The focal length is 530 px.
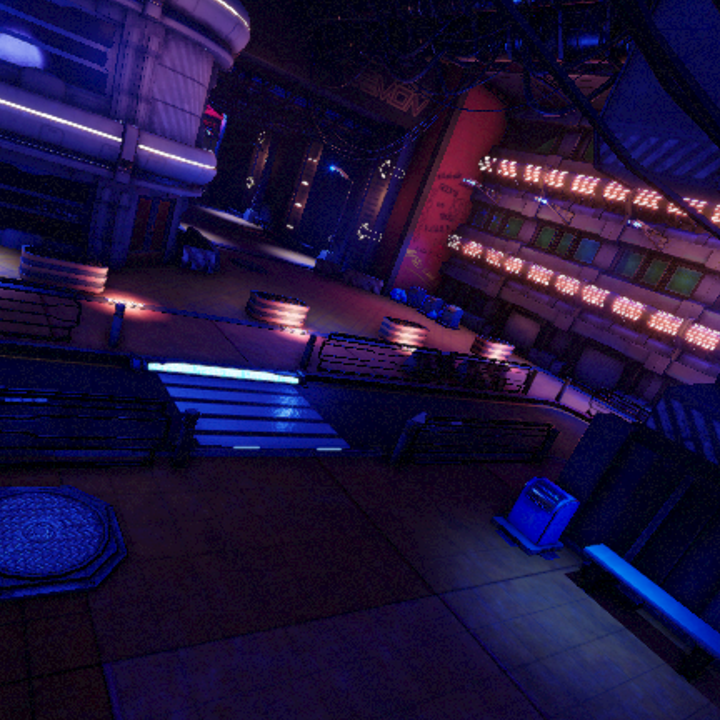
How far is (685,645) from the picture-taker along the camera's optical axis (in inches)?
375

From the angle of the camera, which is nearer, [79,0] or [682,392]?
[682,392]

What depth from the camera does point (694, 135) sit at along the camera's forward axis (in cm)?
1177

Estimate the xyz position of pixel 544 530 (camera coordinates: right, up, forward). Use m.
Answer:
(3.50, -3.34, 10.52)

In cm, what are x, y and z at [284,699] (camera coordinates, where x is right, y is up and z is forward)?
(-83, -369, 545)

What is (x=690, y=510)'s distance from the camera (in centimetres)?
989

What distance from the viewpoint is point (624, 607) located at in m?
9.93

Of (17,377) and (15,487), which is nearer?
(15,487)

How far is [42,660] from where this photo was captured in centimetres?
476

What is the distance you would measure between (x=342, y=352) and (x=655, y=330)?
15.2m

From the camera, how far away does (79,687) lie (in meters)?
4.67

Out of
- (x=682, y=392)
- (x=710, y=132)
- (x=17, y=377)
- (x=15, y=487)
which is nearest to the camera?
(x=710, y=132)

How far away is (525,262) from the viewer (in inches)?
1210

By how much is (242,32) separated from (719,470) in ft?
61.2

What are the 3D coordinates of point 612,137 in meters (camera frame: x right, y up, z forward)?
(0.87, 0.77, 2.05)

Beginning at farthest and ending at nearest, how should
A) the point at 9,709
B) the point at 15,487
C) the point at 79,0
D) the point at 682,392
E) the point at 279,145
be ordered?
the point at 279,145 → the point at 79,0 → the point at 682,392 → the point at 15,487 → the point at 9,709

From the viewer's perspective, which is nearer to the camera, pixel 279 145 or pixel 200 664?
pixel 200 664

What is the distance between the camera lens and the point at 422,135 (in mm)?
33143

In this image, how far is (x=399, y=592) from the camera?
310 inches

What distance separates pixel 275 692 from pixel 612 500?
8.06 metres

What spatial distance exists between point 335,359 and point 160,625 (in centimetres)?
1269

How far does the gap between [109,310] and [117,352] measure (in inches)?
116

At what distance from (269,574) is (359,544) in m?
1.94
